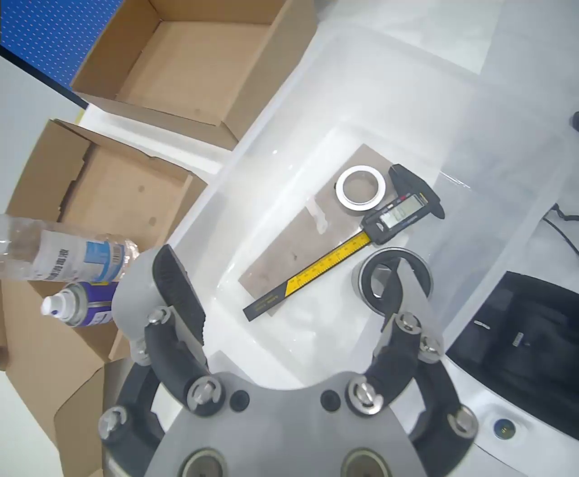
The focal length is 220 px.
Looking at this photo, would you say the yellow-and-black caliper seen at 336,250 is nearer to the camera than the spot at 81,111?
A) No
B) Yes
B) Yes
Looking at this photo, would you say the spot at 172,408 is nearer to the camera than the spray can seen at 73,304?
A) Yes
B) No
B) No
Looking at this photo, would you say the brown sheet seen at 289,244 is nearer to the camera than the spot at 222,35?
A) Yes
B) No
A) Yes
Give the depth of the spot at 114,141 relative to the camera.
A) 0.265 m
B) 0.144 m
A) 0.265 m
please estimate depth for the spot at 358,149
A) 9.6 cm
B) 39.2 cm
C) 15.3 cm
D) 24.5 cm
D) 24.5 cm
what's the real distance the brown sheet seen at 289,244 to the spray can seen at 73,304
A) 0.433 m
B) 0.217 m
B) 0.217 m
